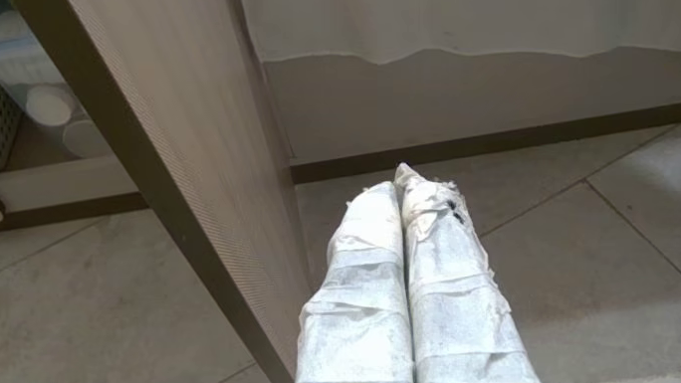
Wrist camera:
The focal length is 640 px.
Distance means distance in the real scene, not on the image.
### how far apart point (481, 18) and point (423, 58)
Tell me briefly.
About 9.1 centimetres.

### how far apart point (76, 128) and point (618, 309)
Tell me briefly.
About 72.6 centimetres.

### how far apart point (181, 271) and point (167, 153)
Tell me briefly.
About 64.0 centimetres.

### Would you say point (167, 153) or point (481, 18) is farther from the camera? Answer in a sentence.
It would be point (481, 18).

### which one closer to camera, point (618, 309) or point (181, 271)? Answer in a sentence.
Point (618, 309) is the nearer one.

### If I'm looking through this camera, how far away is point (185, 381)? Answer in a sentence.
The depth is 77.6 centimetres.

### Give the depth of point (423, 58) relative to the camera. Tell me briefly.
Estimated at 77.0 centimetres.

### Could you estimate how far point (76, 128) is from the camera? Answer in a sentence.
Point (76, 128) sits about 86.4 centimetres away.

